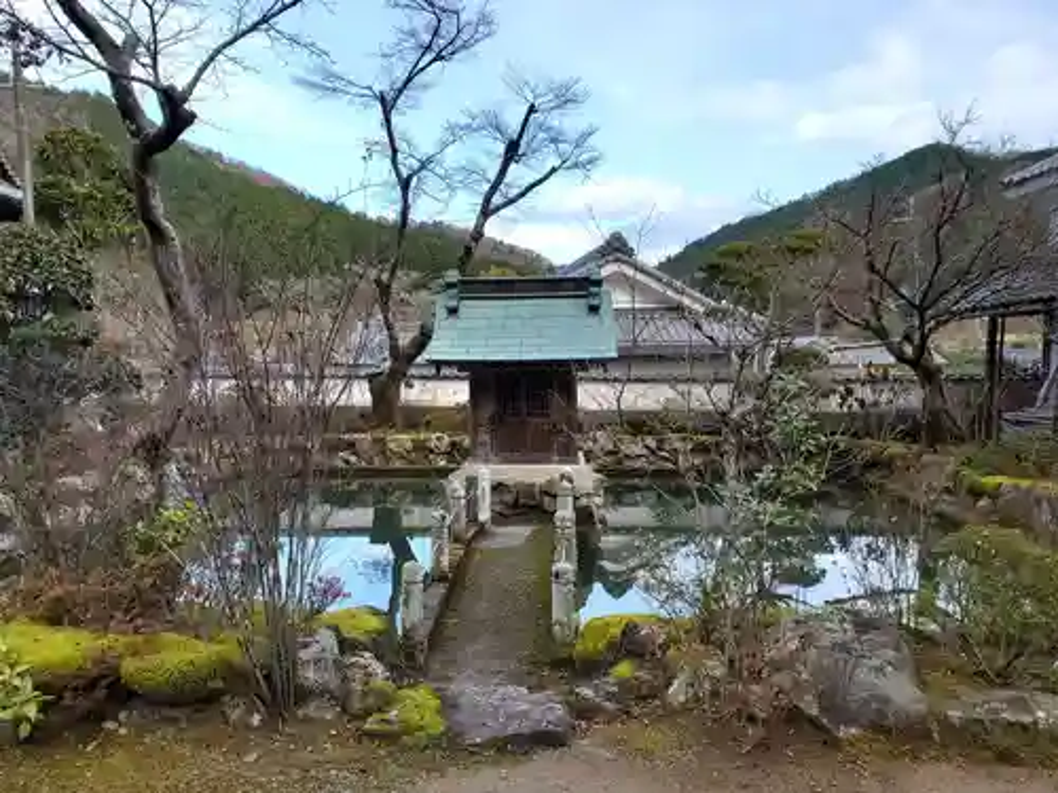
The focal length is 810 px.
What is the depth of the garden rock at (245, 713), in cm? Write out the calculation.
Edge pixels: (221, 710), (264, 710)
Physical span ≈ 23.1 cm
Span in the image = 264 - 221 = 43 px
Depth = focal length * physical span / span in the image = 810 * 23.1 / 43 = 435.1 cm
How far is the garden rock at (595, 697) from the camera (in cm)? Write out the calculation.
Edge pixels: (568, 704), (623, 704)
Physical span ≈ 31.1 cm
Span in the image = 623 - 568 = 55 px
Depth = focal length * physical span / span in the image = 810 * 31.1 / 55 = 458.0 cm
